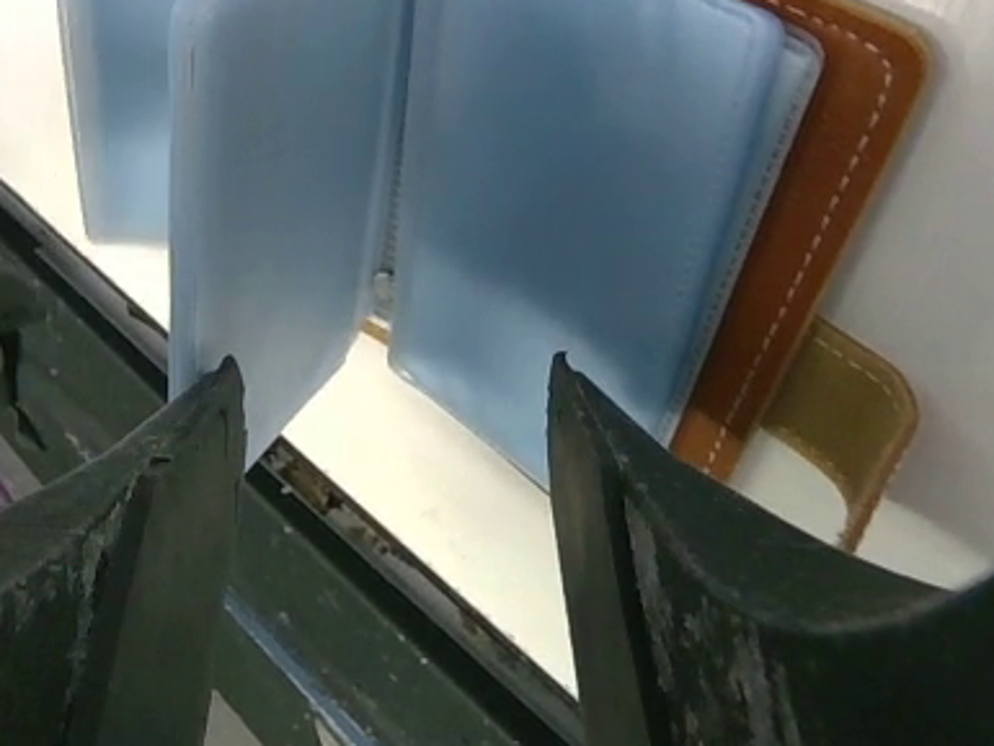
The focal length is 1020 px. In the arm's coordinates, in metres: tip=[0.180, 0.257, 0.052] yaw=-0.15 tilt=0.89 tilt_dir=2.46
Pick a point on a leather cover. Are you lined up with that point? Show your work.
Leather cover: at (873, 50)
Where the gripper would land if it went straight down: (523, 326)
Offset right in the image ≈ 0.047 m
Offset up in the image ≈ 0.054 m
Image right, in the arm's axes = (cos(yaw), sin(yaw)) = (cos(-0.15), sin(-0.15)) = (0.989, -0.149)
Image up, in the arm's axes = (-sin(yaw), cos(yaw)) = (0.149, 0.989)
Move = offset right · image right + offset up · image up = 0.047 · (0.989, -0.149) + 0.054 · (0.149, 0.989) = (0.055, 0.046) m
New position = tip + move = (0.180, 0.257) + (0.055, 0.046) = (0.235, 0.303) m
Length of the move = √(0.055² + 0.046²) = 0.072 m
Lined up (within 0.02 m)? 0.072 ≥ 0.02, so no
